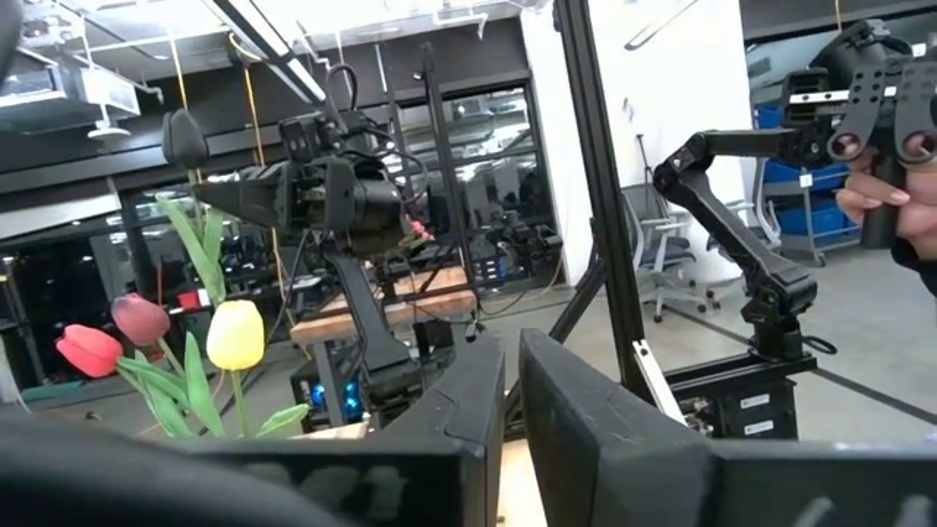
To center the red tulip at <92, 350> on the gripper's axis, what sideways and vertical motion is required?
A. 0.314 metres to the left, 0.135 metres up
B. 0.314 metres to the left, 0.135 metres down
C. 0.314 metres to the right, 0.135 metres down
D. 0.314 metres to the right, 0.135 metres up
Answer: B.
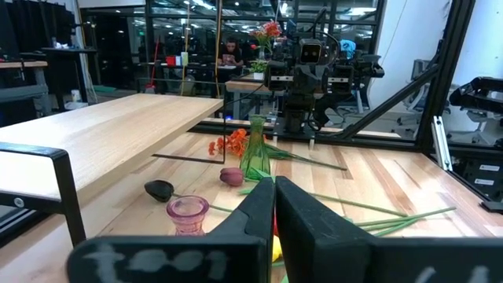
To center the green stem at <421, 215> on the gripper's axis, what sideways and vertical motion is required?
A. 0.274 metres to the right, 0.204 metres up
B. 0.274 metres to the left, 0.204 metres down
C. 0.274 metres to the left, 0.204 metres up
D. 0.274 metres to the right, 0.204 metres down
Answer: D.
